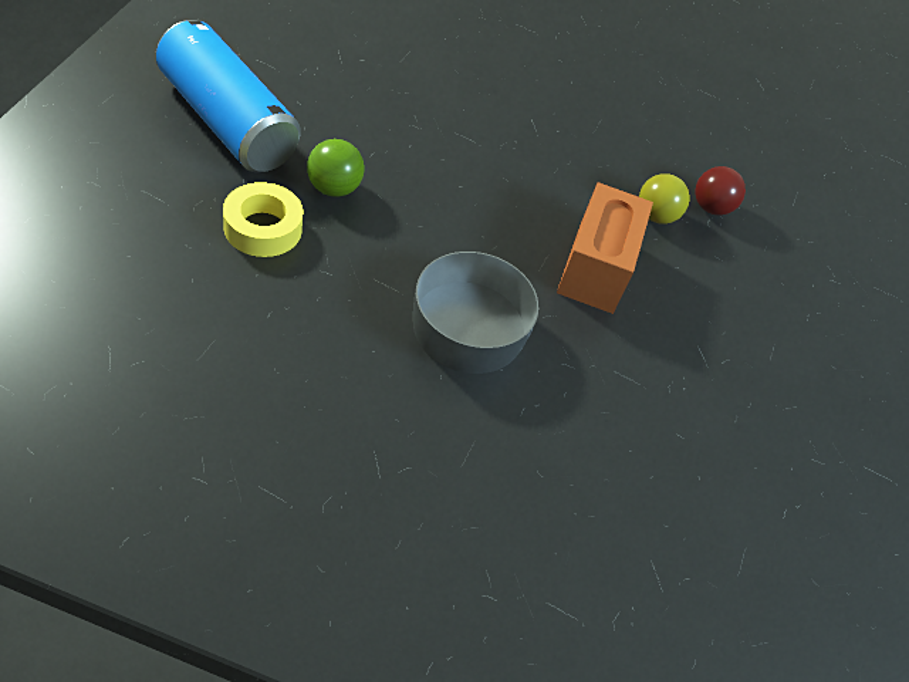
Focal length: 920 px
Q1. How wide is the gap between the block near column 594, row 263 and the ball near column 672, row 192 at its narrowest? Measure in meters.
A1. 0.023

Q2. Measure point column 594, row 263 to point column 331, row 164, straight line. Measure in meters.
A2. 0.204

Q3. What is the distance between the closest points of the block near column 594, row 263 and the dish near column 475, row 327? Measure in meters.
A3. 0.037

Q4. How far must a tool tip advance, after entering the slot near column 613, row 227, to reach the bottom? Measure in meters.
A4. 0.004

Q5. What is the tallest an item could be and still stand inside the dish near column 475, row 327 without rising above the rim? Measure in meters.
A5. 0.030

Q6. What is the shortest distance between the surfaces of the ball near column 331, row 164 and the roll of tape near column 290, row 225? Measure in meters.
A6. 0.020

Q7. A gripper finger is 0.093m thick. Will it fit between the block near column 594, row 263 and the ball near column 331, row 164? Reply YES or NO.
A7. YES

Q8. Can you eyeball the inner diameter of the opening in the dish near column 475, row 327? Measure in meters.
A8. 0.083

